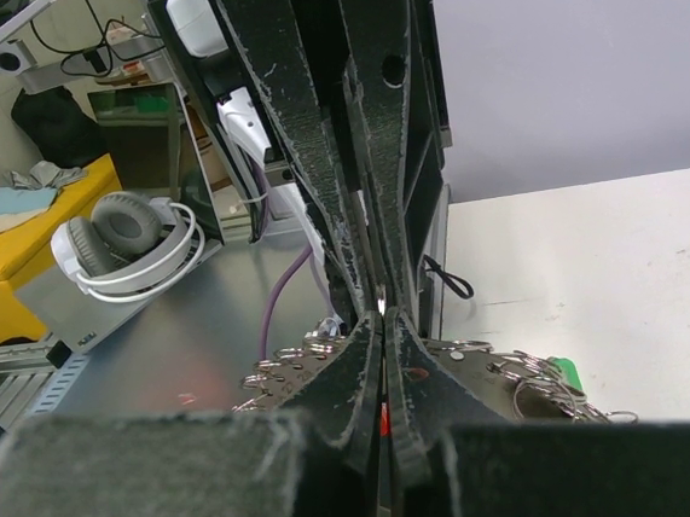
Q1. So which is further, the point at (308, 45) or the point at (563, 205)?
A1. the point at (563, 205)

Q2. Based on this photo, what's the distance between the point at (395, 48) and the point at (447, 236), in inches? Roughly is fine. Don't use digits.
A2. twenty-one inches

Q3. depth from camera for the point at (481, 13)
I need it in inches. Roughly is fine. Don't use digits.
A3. twenty-five inches

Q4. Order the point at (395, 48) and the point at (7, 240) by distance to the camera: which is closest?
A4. the point at (395, 48)

